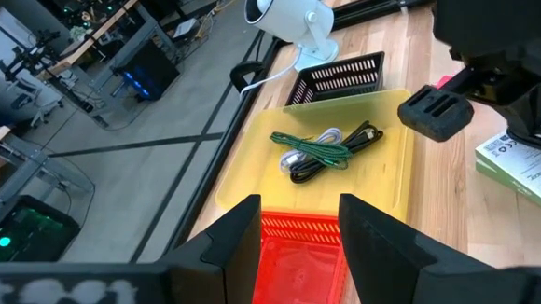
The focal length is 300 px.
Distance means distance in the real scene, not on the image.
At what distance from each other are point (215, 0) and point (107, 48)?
1818mm

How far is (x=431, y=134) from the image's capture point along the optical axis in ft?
0.749

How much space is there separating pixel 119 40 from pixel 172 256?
388.8cm

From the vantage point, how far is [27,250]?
2119 mm

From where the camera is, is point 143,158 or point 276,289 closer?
point 276,289

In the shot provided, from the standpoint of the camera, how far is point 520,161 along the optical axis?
0.290 metres

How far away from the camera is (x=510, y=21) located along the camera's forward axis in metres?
0.138

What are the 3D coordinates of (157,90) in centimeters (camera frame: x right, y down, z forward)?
(-121.3, -65.5, 325.6)

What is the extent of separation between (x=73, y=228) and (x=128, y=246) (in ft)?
2.478

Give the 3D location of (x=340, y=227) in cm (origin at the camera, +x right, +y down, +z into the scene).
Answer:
(2.4, 2.6, 10.2)

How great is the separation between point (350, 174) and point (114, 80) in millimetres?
3510

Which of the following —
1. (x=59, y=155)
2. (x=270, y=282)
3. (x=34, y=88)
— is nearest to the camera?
(x=270, y=282)

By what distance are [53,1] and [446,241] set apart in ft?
14.936

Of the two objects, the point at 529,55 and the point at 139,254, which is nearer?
the point at 529,55

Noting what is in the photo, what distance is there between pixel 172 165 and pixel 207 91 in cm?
84.4

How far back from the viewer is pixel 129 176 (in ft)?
8.251

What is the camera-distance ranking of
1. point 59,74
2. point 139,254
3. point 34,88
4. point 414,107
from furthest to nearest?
point 34,88 > point 59,74 > point 139,254 > point 414,107

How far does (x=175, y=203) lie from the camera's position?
6.417 feet

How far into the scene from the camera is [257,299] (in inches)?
14.53

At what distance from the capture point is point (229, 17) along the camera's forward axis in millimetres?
3877

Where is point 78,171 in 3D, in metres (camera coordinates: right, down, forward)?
(-1.986, 0.198, 3.137)

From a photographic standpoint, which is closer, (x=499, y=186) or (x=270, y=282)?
(x=499, y=186)

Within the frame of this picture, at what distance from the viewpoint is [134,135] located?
3000 mm
